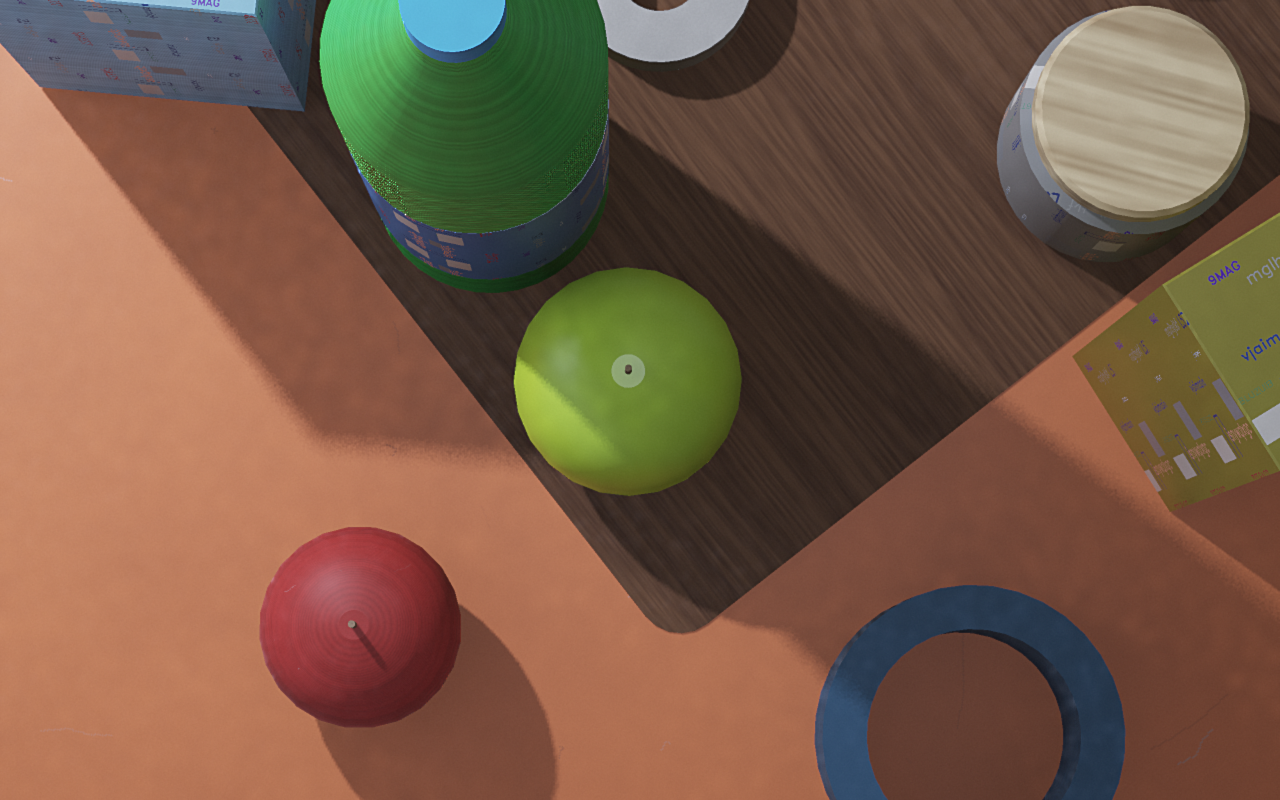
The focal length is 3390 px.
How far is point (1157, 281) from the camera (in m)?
1.263
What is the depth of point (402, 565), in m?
1.194
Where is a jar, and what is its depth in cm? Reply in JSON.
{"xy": [1123, 133], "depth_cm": 116.8}
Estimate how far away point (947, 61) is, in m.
1.269
